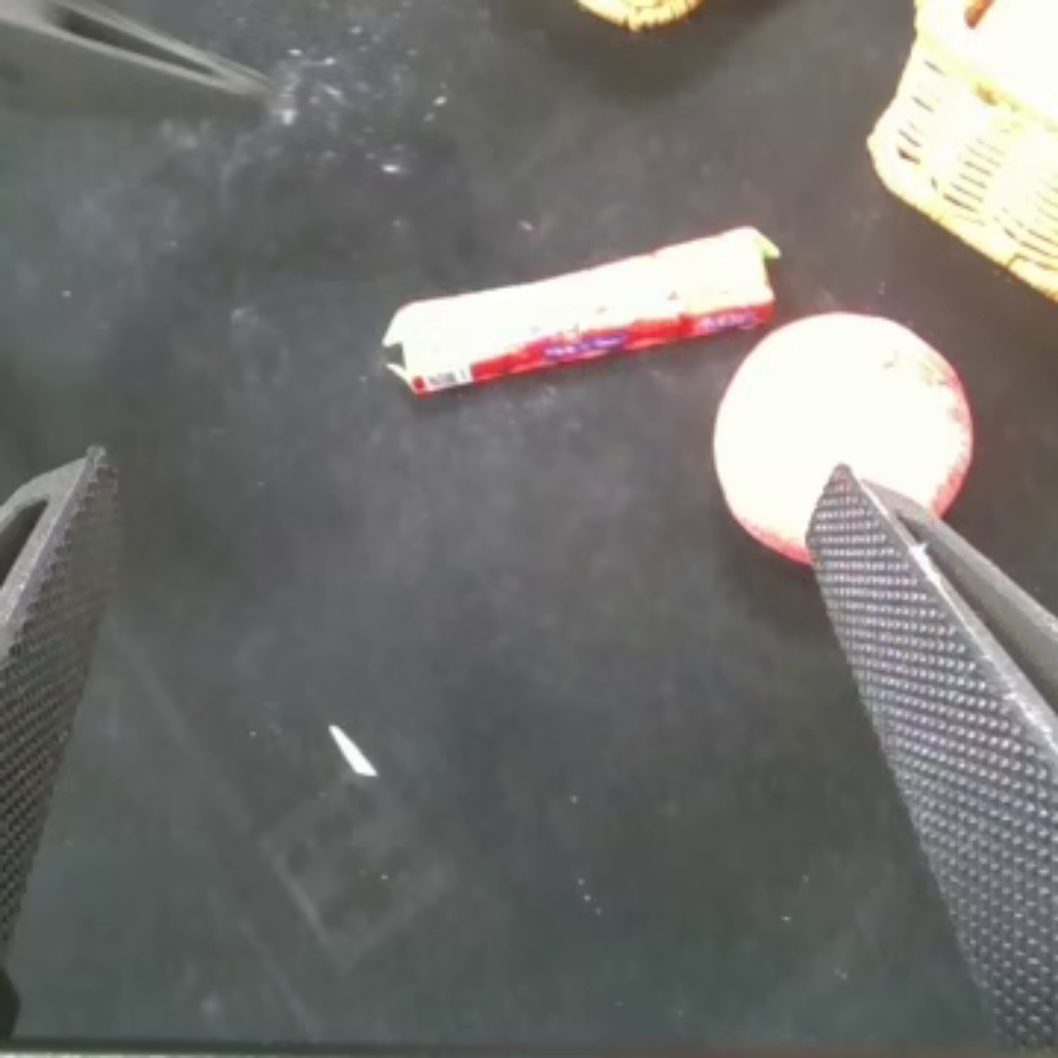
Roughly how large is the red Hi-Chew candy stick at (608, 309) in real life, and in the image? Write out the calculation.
Actual span ≈ 12.6 cm
Endpoints: (404, 356), (765, 274)
Apparent span = √((765 − 404)² + (356 − 274)²) = 370 px
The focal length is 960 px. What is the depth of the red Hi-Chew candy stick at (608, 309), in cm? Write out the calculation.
Depth = focal length × actual span / apparent span = 960 × 12.6 / 370 = 32.7 cm
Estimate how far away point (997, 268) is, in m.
0.319
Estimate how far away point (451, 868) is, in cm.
30.3
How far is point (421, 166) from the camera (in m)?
0.388
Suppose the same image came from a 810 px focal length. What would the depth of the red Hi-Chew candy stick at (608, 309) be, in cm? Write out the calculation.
Depth = focal length × actual span / apparent span = 810 × 12.6 / 370 = 27.6 cm
